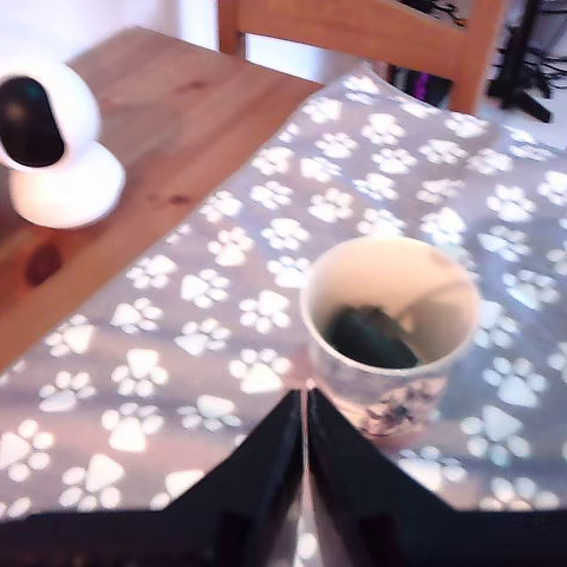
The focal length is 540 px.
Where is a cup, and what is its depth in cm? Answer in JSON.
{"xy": [399, 274], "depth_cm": 28.9}
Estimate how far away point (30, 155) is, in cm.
36.5
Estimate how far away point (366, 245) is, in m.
0.28
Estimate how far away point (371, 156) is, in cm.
44.6
